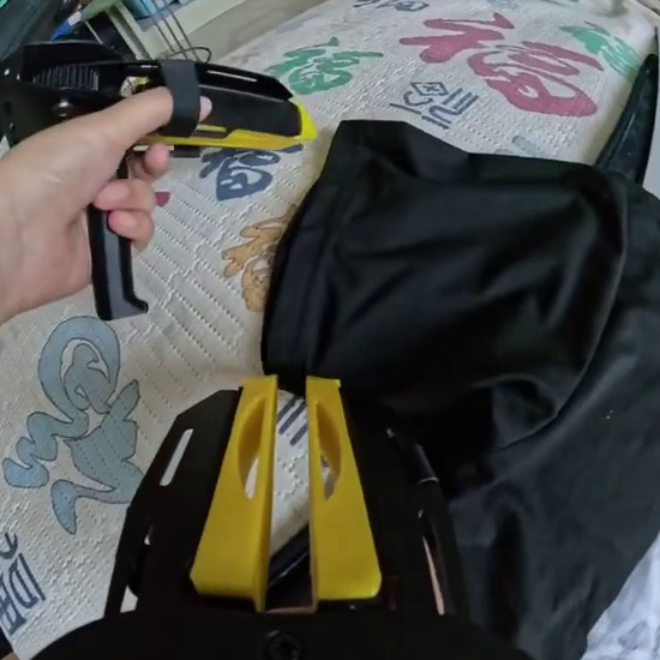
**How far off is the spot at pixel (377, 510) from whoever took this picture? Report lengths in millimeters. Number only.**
69

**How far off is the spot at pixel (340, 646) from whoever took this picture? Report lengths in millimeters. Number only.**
37

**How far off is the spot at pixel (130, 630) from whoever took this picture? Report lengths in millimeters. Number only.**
34

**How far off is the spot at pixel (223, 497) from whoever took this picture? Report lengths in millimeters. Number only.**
68

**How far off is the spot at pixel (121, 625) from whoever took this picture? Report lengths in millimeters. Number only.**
34

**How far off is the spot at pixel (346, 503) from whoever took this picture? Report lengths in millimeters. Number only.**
70

